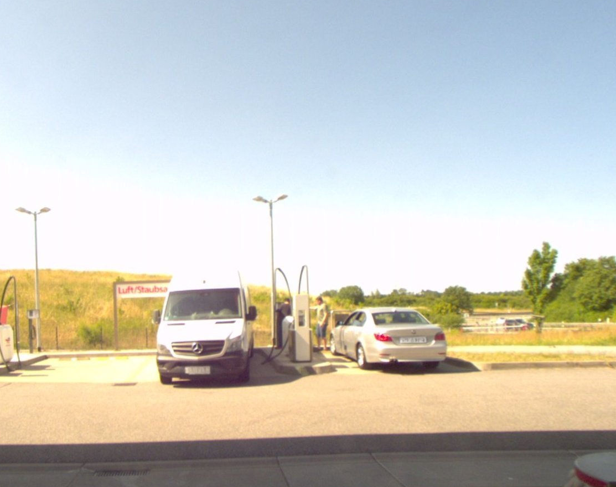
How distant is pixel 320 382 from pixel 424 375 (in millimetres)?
2573

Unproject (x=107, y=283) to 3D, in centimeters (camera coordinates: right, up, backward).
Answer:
(-2160, -403, -5100)

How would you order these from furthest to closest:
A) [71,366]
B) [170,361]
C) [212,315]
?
1. [71,366]
2. [212,315]
3. [170,361]

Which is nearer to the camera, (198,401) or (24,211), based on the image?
(198,401)

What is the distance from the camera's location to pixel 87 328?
3282cm

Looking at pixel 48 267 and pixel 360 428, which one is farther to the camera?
pixel 48 267

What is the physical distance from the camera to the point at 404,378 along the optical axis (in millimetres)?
11770

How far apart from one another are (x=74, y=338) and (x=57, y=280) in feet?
52.7

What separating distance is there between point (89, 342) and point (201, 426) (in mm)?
29924

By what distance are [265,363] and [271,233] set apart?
522 cm

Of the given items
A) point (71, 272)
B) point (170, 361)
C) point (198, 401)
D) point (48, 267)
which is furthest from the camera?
point (48, 267)

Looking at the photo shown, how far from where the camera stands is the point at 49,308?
128 feet

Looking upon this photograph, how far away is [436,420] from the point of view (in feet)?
24.8

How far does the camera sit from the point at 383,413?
7921mm

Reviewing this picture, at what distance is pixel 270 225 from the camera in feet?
58.0

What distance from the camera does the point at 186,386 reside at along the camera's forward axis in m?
10.8

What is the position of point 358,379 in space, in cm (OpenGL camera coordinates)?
(107, -306, -1148)

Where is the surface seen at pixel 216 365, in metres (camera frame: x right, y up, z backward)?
(-1.82, -2.39, -9.64)

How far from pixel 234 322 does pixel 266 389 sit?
5.10ft

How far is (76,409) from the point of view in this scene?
26.4 ft

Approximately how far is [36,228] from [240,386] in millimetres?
10446

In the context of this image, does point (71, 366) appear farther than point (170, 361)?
Yes

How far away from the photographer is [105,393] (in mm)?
9761
